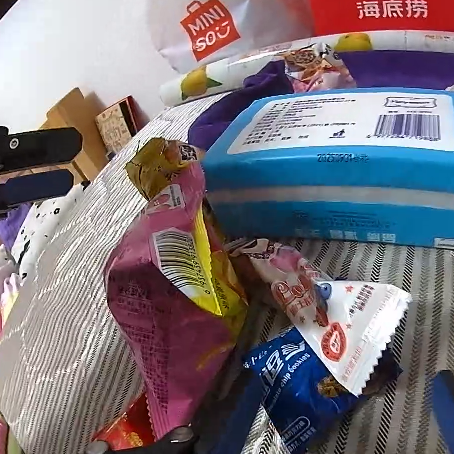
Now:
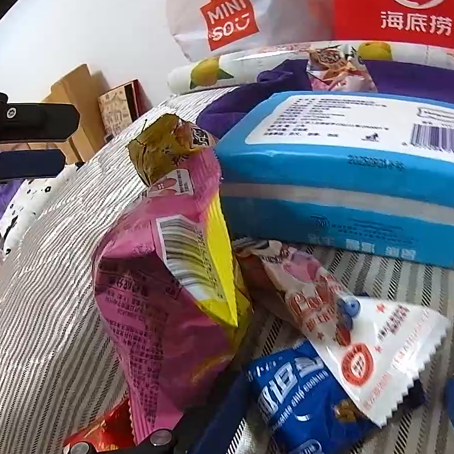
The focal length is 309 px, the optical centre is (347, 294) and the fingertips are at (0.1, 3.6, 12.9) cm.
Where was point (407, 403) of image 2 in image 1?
[386, 375]
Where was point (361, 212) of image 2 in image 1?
[337, 204]
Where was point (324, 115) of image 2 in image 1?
[297, 117]
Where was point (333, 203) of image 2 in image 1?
[311, 198]
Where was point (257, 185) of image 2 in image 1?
[242, 190]
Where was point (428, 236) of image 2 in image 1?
[403, 219]
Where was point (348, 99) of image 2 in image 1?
[320, 99]
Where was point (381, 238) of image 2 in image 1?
[360, 225]
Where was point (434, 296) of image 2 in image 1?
[415, 275]
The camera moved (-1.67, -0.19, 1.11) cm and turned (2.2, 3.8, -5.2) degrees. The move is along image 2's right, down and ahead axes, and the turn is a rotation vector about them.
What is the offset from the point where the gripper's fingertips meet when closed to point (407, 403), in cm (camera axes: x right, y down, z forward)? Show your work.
Match in image 1: (386, 375)
Lens distortion: small
Corrected for the turn = (386, 375) rotated by (-2.2, -3.8, 5.2) degrees = (358, 390)
Shift in x = 358 - 407 = -49 px
Pixels from centre = 358 - 347 = 11 px
Depth = (focal length * move right - pixels from centre * move ahead) / shift = (309 * (-1.67) - 11 * 1.11) / (-49) = (-516.03 - 12.21) / (-49) = -528.24 / (-49) = 10.8 cm
Right of the camera: about 2.2 cm
Down from the camera: about 4.1 cm
From the fingertips = (right, down, depth) - fingertips = (2.2, 4.1, 10.8) - (0.1, 3.6, 12.9) = (2.1, 0.5, -2.1) cm
Would closing now pinch that exact spot? maybe
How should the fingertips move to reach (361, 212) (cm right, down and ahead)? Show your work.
Match in image 1: (337, 204)
Lens distortion: small
Corrected for the turn = (337, 204) rotated by (-2.2, -3.8, 5.2) degrees = (324, 215)
Shift in x = 324 - 361 = -37 px
Pixels from centre = 324 - 347 = -23 px
Depth = (focal length * move right - pixels from centre * move ahead) / shift = (309 * (-1.67) - (-23) * 1.11) / (-37) = (-516.03 - (-25.53)) / (-37) = -490.5 / (-37) = 13.3 cm
Right of the camera = (x - centre x) * depth / focal length = (361 - 347) * 13.3 / 309 = 0.6 cm
Down from the camera = (y - centre y) * depth / focal length = (212 - 294) * 13.3 / 309 = -3.5 cm
From the fingertips = (right, down, depth) - fingertips = (0.6, -3.5, 13.3) - (0.1, 3.6, 12.9) = (0.5, -7.1, 0.4) cm
Would closing now pinch that exact spot? no
